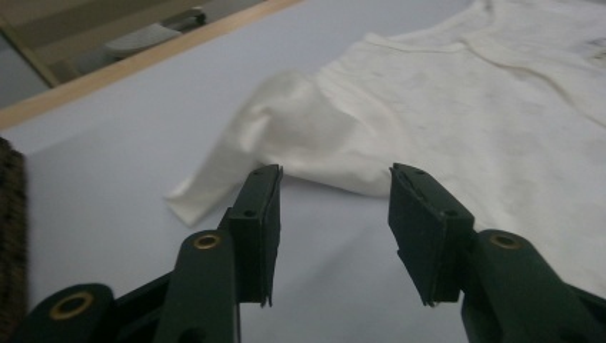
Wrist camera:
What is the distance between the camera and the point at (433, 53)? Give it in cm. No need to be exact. Approximately 23 cm.
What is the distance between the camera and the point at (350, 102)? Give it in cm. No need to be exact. Approximately 21 cm.
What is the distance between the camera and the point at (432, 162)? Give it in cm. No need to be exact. Approximately 17 cm.
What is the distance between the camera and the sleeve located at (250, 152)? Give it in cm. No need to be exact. Approximately 15 cm.
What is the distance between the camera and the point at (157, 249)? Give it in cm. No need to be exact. Approximately 16 cm.
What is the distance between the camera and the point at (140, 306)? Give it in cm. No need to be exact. Approximately 6 cm.
